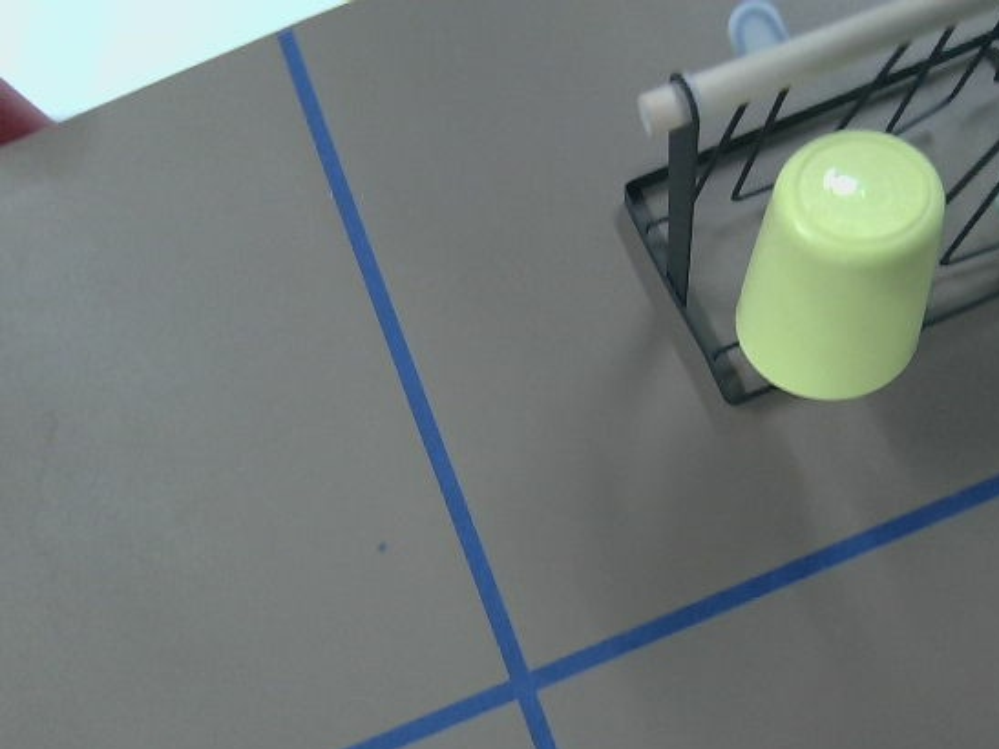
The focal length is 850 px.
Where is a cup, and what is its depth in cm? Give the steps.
Location: (830, 311)
Edge pixels: (809, 397), (875, 131)
Apparent size = sqrt((875 - 809)^2 + (397 - 131)^2) = 274 px
Real size ≈ 10.4 cm
Distance from the camera = focal length * real size / apparent size = 850 * 10.4 / 274 = 32.3 cm
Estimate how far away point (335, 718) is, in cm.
42.9
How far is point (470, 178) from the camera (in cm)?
47.7
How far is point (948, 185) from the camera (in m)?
0.46
